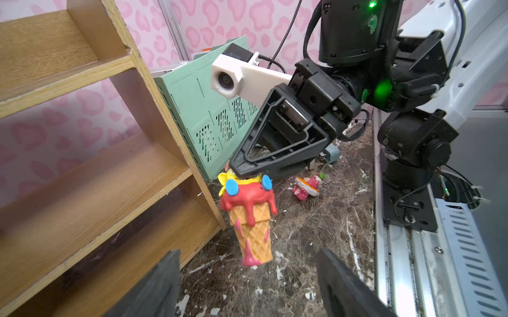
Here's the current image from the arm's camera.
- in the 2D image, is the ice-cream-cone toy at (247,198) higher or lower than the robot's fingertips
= higher
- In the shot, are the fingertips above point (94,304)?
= yes
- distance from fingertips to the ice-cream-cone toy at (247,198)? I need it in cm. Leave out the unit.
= 3.5
